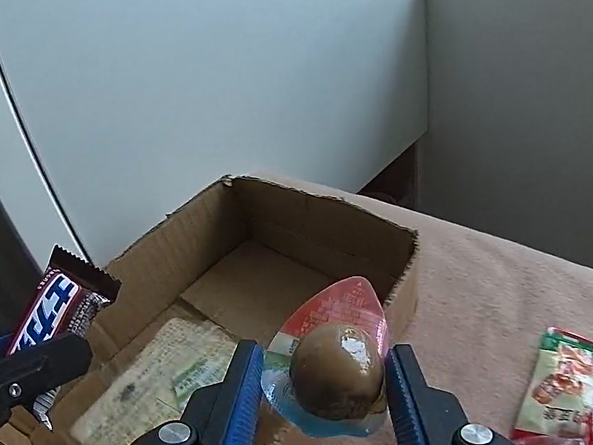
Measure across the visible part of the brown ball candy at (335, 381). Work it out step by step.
True span: about 2.6 cm
Edges: (333, 420), (339, 324)
Span in the image = sqrt((339 - 333)^2 + (420 - 324)^2) = 96 px
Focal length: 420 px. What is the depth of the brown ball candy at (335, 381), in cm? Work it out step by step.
Distance from the camera = focal length * true span / span in the image = 420 * 2.6 / 96 = 11.4 cm
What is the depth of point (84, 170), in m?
0.29
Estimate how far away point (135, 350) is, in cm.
27.5
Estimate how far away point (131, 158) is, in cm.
32.4
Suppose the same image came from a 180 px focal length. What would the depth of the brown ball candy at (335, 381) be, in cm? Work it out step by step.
Distance from the camera = focal length * true span / span in the image = 180 * 2.6 / 96 = 4.9 cm
